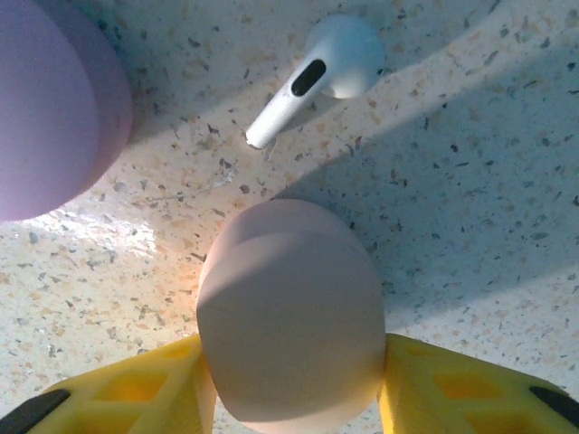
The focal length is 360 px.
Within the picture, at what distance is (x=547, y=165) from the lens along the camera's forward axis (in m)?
0.090

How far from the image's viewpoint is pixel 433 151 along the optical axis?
0.284ft

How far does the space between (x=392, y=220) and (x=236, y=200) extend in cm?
4.1

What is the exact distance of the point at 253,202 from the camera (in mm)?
89

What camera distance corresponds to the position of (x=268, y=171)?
0.086 m

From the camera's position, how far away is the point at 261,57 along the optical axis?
0.247 feet

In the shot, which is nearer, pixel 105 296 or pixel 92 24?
pixel 92 24

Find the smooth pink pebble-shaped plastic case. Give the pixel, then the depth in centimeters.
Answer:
(289, 306), 7.5 centimeters

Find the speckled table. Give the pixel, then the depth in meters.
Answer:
(470, 181), 0.091 meters

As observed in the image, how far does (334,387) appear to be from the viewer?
81mm

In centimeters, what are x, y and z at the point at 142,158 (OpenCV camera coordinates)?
(-3.5, -1.4, 8.2)

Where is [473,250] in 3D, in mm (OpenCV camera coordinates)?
(52, 9, 99)

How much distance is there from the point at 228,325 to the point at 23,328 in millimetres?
67

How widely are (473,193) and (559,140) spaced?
0.078 ft

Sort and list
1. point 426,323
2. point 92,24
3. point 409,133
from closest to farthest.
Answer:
point 92,24 < point 409,133 < point 426,323

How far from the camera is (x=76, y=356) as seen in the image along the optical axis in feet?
0.344

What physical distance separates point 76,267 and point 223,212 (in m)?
0.042

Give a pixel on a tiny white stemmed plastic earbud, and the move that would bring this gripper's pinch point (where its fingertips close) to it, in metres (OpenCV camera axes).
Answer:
(318, 77), offset (0.004, -0.061, -0.028)

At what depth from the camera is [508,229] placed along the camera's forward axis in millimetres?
97

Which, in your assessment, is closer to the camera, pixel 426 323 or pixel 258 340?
pixel 258 340
